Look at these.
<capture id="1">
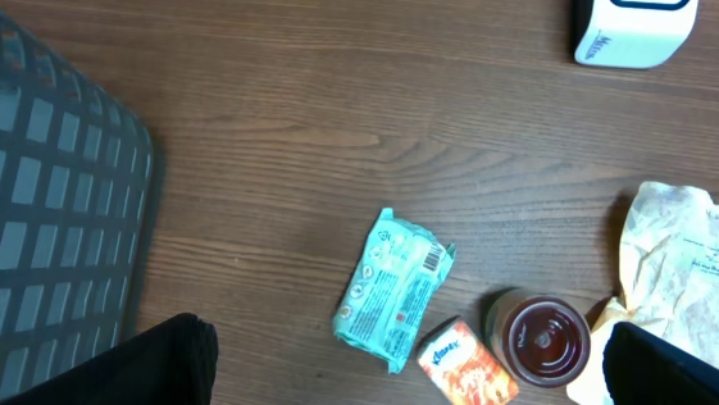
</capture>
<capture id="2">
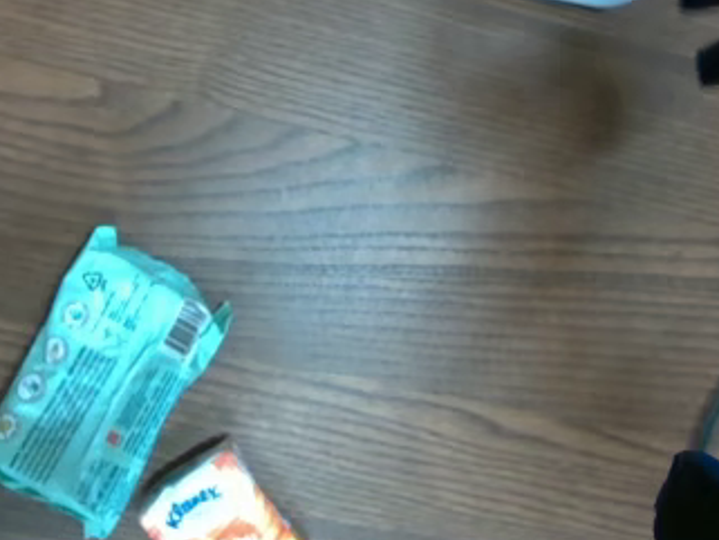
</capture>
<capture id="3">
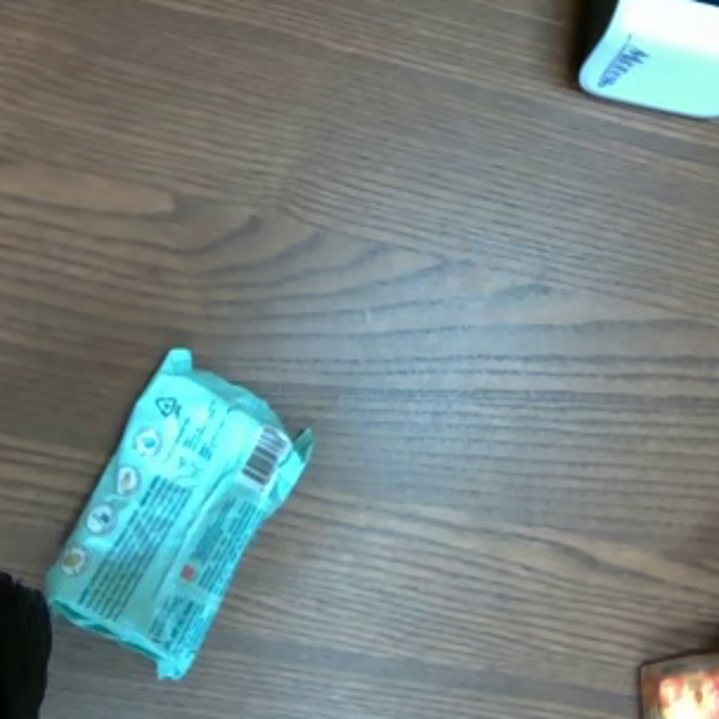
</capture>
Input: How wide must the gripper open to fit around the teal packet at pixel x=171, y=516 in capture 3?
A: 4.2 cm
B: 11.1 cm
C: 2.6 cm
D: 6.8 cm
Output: D
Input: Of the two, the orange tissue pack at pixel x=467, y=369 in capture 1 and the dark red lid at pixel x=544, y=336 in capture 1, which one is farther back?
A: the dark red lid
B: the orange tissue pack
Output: B
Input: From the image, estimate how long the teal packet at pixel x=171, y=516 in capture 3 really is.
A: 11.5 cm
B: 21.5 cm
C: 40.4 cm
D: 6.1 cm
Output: A
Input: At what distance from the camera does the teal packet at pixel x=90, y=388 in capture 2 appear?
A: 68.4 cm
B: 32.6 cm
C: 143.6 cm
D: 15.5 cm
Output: B
